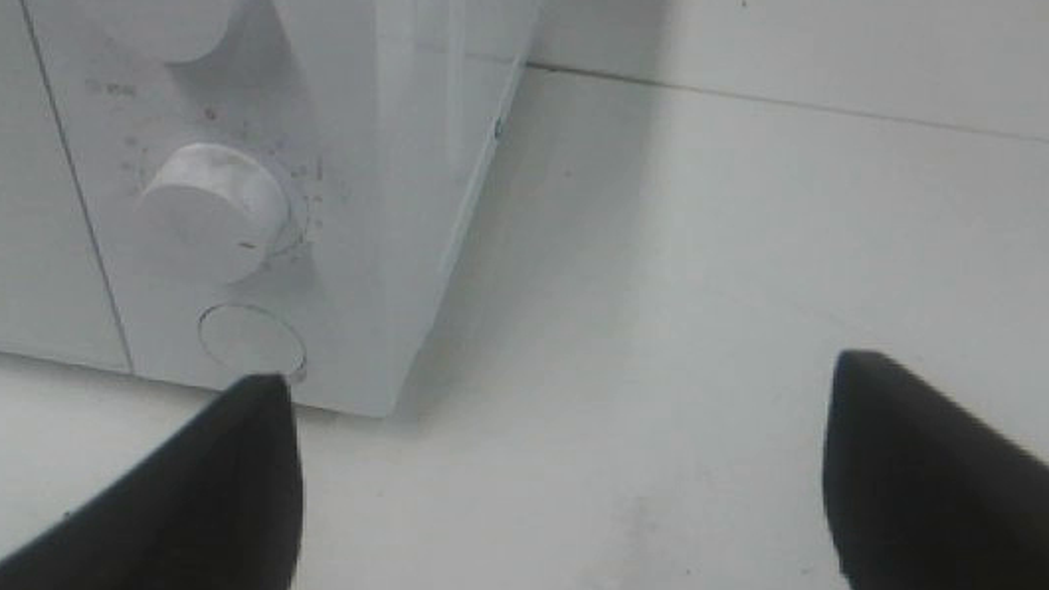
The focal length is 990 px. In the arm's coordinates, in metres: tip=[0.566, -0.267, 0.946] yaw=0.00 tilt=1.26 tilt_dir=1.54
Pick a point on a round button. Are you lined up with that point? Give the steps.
Round button: pixel (250, 337)
Where the gripper would land if lowered vertically: below the picture
Offset right in the picture ≈ -0.073 m
Offset up in the picture ≈ 0.139 m
Picture right, in the arm's axes = (cos(yaw), sin(yaw)) = (cos(0.00), sin(0.00)) = (1.000, 0.000)
Picture up, in the arm's axes = (-sin(yaw), cos(yaw)) = (0.000, 1.000)
Move = offset right * picture right + offset up * picture up = -0.073 * (1.000, 0.000) + 0.139 * (0.000, 1.000) = (-0.073, 0.139) m
New position = tip + move = (0.566, -0.267) + (-0.073, 0.139) = (0.493, -0.128) m
Distance to move = sqrt((-0.073)^2 + 0.139^2) = 0.157 m
Lined up (within 0.02 m)? 0.157 >= 0.02, so no
